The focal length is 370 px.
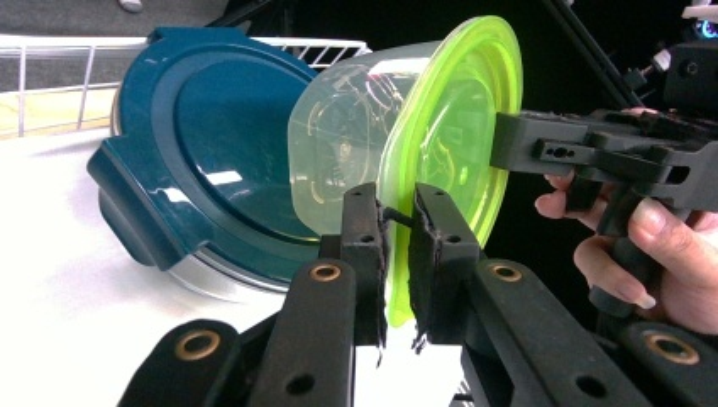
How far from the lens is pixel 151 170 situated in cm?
12.8

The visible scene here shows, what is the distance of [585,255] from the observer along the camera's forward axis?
0.219 meters

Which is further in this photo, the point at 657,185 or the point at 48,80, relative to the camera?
the point at 48,80

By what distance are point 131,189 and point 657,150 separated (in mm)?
202

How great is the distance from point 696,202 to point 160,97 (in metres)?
0.228

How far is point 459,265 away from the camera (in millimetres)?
75

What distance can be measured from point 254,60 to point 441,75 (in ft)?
0.417

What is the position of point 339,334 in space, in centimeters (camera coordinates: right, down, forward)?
(-0.3, 2.0, 5.6)

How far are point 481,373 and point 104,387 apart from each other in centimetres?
15.4

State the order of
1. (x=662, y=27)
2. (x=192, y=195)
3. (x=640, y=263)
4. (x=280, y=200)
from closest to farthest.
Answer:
(x=192, y=195) → (x=280, y=200) → (x=640, y=263) → (x=662, y=27)

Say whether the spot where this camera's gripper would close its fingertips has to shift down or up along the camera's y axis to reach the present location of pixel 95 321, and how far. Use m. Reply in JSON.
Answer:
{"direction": "down", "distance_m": 0.043}

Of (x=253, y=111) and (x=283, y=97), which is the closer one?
(x=253, y=111)

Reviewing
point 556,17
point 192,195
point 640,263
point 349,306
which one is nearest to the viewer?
point 349,306

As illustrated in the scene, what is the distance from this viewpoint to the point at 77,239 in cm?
16.6

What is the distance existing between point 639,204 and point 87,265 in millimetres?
252

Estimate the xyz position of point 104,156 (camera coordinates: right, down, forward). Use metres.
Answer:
(-0.086, -0.016, 0.123)

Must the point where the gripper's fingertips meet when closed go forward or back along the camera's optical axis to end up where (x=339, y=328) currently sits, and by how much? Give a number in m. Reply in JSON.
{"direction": "back", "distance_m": 0.056}

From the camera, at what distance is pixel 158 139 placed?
0.137m

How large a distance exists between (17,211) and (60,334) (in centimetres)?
5.8

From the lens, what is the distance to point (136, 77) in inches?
5.62

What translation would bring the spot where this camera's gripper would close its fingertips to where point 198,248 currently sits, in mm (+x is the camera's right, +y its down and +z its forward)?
(-65, 8, 13)

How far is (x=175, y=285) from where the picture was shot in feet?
0.599

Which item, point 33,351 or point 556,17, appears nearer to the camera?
point 33,351

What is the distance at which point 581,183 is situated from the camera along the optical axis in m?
0.195

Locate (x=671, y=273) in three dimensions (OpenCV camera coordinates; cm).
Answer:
(16.4, 3.7, 19.1)

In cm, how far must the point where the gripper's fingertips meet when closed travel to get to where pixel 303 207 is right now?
6.0

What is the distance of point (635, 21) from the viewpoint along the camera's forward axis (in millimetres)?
895
